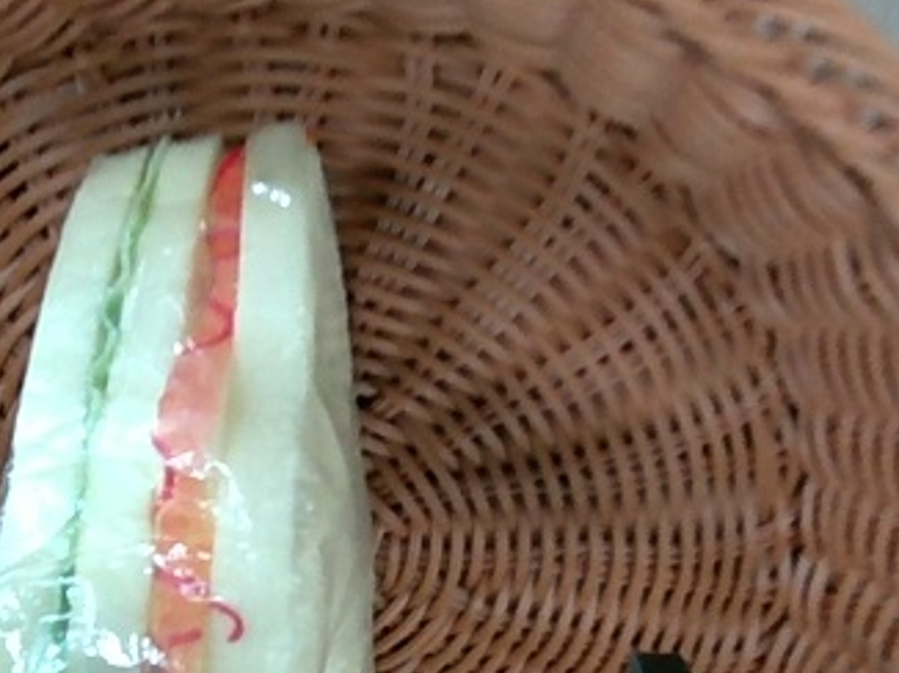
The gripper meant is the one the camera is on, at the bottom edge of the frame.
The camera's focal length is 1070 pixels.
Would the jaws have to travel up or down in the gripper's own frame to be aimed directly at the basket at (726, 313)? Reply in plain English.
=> Move the gripper up.
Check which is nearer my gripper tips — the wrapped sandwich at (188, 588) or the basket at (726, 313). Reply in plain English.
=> The answer is the wrapped sandwich.
